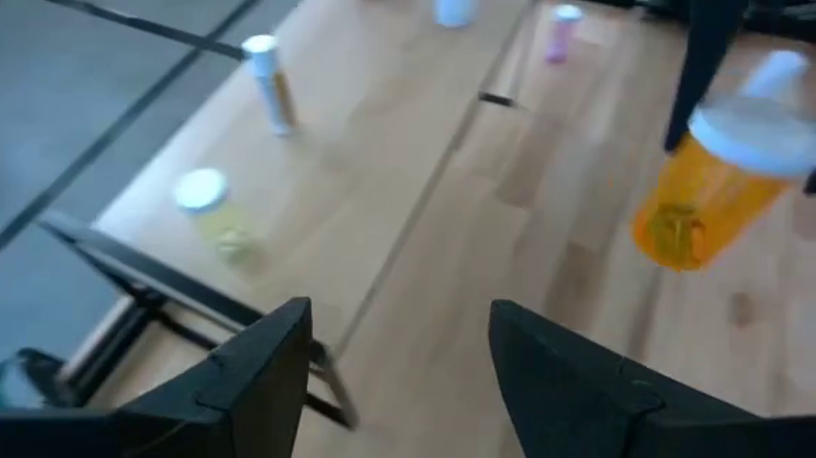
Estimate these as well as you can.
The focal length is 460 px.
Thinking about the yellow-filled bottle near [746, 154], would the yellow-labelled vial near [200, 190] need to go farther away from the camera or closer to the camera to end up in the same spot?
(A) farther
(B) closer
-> (B)
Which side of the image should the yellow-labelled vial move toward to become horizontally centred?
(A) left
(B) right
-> (B)
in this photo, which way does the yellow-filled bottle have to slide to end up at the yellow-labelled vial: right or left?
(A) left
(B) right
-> (A)
